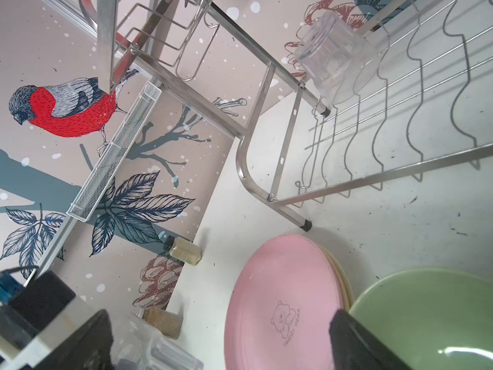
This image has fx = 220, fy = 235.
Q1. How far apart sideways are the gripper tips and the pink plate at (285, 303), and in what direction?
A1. About 8.6 cm to the right, I think.

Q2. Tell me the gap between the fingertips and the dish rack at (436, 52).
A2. It's 41.5 cm.

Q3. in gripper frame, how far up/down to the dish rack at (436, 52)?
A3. It's 11.2 cm up.

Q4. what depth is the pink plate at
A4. Close to 29.2 cm.

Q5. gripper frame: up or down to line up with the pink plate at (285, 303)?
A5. Shift down.

